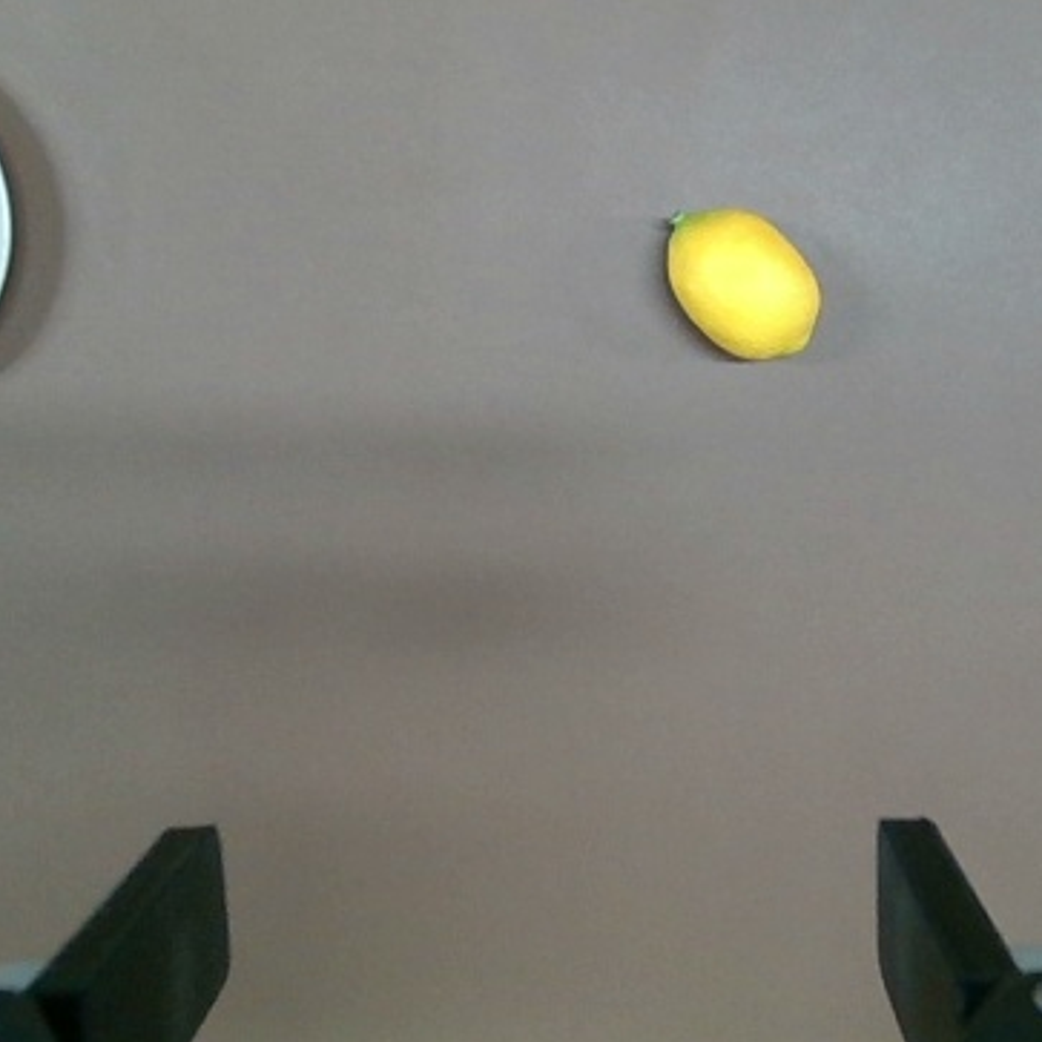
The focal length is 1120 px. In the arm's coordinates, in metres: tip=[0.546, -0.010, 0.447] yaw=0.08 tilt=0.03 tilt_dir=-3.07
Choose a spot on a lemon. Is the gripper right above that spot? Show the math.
Lemon: pixel (744, 282)
Where the gripper would land: (626, 446)
Offset right in the picture ≈ 0.061 m
Offset up in the picture ≈ 0.087 m
Picture right, in the arm's axes = (cos(yaw), sin(yaw)) = (cos(0.08), sin(0.08)) = (0.997, 0.080)
Picture up, in the arm's axes = (-sin(yaw), cos(yaw)) = (-0.080, 0.997)
Move = offset right × picture right + offset up × picture up = 0.061 × (0.997, 0.080) + 0.087 × (-0.080, 0.997) = (0.054, 0.092) m
Goal = tip + move = (0.546, -0.010) + (0.054, 0.092) = (0.600, 0.082) m
Distance to move = √(0.054² + 0.092²) = 0.107 m
Lined up (within 0.02 m)? 0.107 ≥ 0.02, so no
